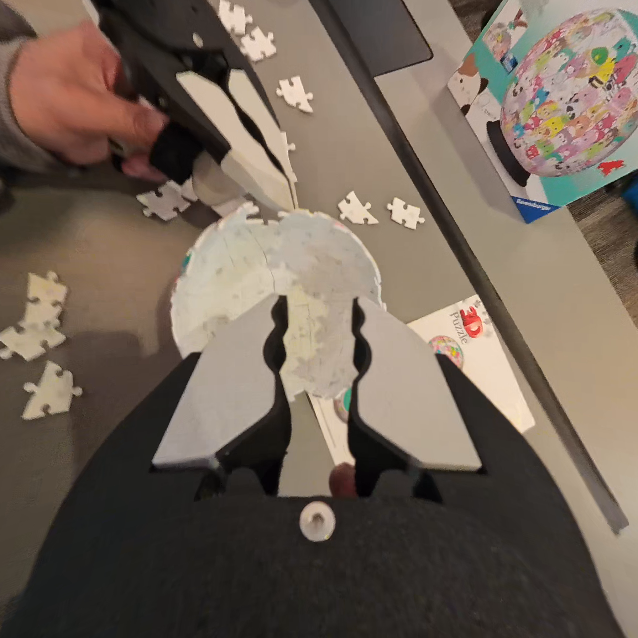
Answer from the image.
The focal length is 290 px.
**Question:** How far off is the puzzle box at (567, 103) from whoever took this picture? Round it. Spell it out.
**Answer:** Twenty-six centimetres.

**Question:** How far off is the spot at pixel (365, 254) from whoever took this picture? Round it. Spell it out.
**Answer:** Eighteen centimetres.

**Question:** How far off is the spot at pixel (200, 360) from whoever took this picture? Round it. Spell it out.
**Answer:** Nine centimetres.

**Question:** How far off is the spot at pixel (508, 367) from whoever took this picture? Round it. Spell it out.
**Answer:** Thirty centimetres.

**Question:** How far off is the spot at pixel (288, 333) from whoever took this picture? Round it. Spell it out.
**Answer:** Twenty-three centimetres.

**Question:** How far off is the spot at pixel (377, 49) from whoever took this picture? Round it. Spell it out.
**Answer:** Thirty-three centimetres.

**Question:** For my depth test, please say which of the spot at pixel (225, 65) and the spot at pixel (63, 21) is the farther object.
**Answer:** The spot at pixel (63, 21).

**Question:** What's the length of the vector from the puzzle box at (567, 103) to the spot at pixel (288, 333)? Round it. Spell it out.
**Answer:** Thirty-two centimetres.

